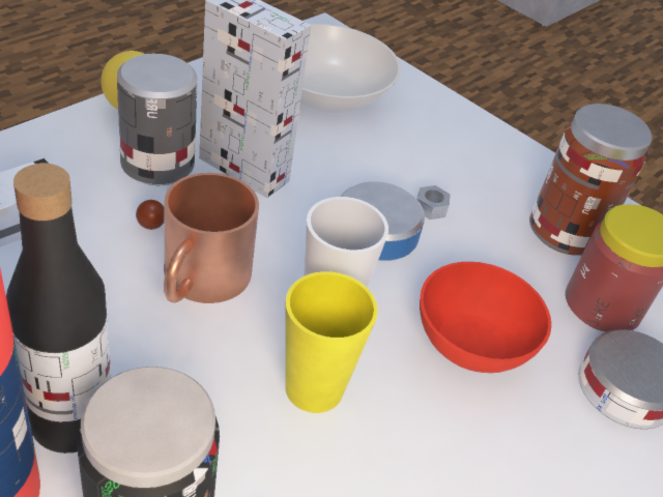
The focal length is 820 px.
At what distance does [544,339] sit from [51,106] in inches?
61.53

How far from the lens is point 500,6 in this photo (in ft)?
8.704

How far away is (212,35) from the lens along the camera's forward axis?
755 millimetres

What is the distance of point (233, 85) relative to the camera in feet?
2.536

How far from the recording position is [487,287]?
74.5cm

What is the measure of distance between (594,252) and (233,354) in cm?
32.7

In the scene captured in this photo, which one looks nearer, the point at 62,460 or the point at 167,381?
the point at 167,381

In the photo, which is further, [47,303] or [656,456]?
[656,456]

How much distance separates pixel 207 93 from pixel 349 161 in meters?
0.178

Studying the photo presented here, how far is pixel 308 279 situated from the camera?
2.021 feet

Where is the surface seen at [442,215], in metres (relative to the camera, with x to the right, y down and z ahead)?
(0.114, -0.033, 0.845)

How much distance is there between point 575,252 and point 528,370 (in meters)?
0.165

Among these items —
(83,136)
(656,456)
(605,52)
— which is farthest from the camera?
(605,52)

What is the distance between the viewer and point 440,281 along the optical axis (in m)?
0.730

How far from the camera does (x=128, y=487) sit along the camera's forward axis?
0.481m

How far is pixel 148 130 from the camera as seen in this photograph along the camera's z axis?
76.9 cm

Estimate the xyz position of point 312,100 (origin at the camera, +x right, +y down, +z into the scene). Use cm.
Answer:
(-2.1, -16.4, 91.4)
